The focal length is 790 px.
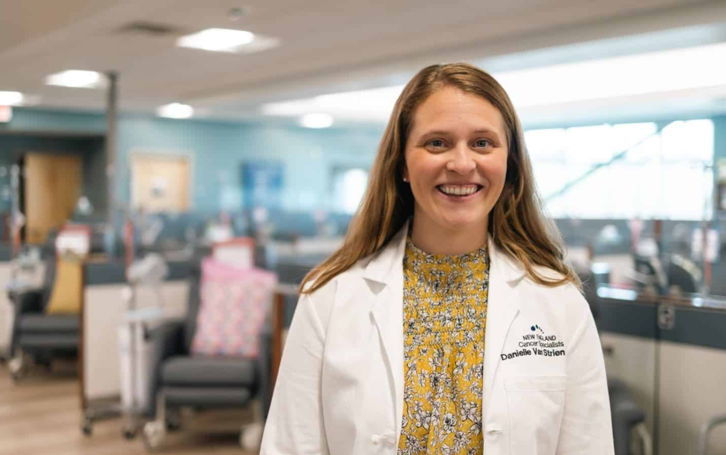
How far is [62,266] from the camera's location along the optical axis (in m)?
6.38

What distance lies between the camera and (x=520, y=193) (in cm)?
143

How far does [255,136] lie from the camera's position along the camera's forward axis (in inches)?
562

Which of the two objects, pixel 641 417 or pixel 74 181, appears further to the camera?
pixel 74 181

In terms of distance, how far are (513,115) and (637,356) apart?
190 cm

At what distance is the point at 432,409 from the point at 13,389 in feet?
18.2

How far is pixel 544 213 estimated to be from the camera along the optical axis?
1487 mm

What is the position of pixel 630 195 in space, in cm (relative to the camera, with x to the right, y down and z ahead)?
(371, -44, 1098)

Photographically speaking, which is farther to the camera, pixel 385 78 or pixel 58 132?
pixel 58 132

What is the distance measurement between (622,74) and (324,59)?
3578 mm

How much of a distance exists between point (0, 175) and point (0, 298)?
1208 mm

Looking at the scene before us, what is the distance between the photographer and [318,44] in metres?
7.35

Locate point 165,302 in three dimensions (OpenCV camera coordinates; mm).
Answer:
(-1354, 512, 5441)

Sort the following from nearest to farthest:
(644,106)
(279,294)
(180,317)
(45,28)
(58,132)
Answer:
(279,294) → (180,317) → (45,28) → (644,106) → (58,132)

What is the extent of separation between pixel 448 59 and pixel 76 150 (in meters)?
8.96

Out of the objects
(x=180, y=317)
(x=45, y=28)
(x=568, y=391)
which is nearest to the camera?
(x=568, y=391)

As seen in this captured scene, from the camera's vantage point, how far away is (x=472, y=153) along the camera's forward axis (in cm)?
130

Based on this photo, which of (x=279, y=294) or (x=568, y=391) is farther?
(x=279, y=294)

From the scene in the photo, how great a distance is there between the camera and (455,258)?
140 centimetres

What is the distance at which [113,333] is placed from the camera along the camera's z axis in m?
5.46

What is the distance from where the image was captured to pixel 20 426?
16.4ft

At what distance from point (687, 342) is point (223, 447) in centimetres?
284

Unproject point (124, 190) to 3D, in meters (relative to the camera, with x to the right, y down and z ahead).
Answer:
(-3.79, -0.59, 12.63)
